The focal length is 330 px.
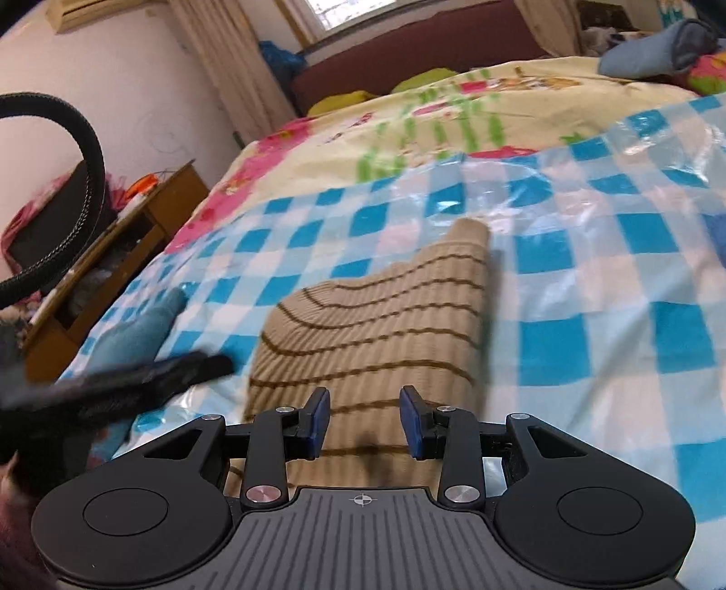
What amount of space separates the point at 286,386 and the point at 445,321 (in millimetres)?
123

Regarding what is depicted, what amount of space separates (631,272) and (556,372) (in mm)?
114

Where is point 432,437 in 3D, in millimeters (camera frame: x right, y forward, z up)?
(20, 93, -36)

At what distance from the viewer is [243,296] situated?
0.451m

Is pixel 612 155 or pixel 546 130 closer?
pixel 612 155

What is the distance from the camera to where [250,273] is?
48.5 cm

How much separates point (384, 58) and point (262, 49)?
882 millimetres

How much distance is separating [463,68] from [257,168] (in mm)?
1350

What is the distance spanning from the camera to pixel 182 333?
444mm

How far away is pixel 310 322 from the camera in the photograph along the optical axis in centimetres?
28.3

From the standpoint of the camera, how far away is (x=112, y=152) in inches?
54.73

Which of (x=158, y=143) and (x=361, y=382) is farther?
(x=158, y=143)

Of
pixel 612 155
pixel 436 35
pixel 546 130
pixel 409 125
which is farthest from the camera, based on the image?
pixel 436 35

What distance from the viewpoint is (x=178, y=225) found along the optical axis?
1354mm

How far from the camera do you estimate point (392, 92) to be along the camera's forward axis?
160.5 cm

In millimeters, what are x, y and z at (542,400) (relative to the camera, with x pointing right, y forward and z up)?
(115, 194, -56)

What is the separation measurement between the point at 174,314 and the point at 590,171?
0.642m

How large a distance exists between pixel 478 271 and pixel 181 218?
4.951 feet

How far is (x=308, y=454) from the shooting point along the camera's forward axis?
0.090 m

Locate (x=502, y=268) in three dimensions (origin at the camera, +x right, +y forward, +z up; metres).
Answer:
(0.125, 0.289, 0.041)

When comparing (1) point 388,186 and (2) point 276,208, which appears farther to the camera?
(2) point 276,208

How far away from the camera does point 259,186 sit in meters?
0.830

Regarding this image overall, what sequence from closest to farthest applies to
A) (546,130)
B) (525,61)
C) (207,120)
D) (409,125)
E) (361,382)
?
1. (361,382)
2. (546,130)
3. (409,125)
4. (525,61)
5. (207,120)
